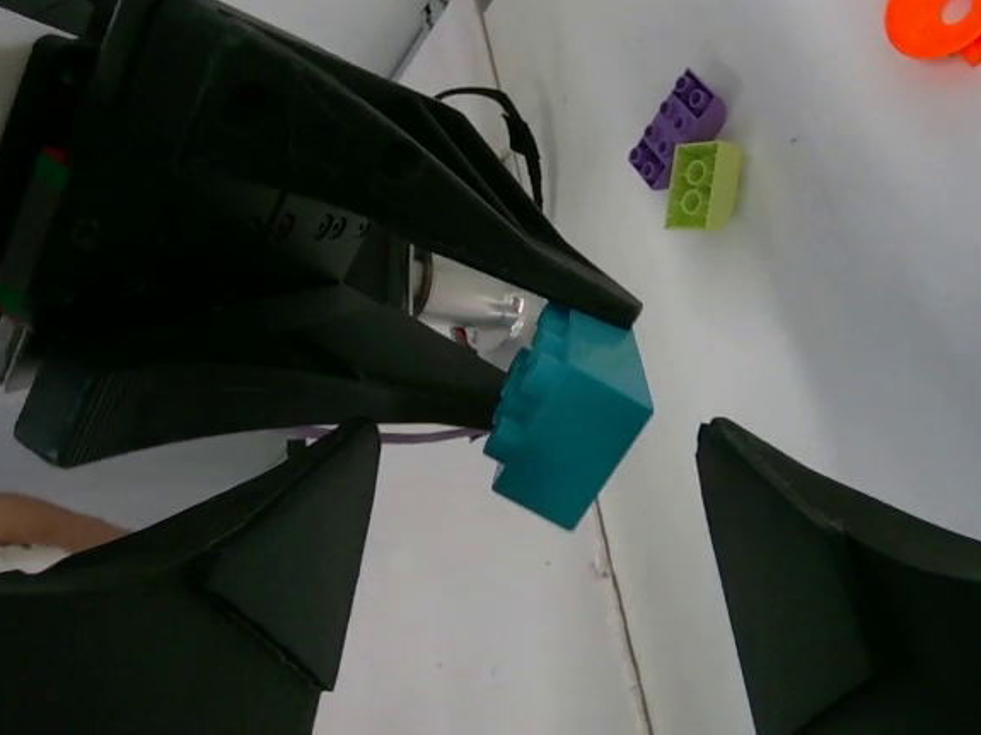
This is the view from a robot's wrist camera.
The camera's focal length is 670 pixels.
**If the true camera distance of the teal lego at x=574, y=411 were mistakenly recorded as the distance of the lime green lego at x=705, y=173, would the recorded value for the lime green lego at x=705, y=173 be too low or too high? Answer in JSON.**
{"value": "too low"}

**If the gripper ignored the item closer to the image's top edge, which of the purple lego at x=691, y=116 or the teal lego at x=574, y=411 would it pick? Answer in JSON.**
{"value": "the teal lego"}

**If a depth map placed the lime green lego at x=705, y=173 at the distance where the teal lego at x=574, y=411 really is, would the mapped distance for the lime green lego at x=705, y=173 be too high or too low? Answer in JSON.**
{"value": "too low"}

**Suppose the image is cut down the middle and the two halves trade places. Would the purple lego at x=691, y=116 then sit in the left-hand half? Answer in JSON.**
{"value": "yes"}

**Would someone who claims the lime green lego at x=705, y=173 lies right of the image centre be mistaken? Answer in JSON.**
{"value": "no"}

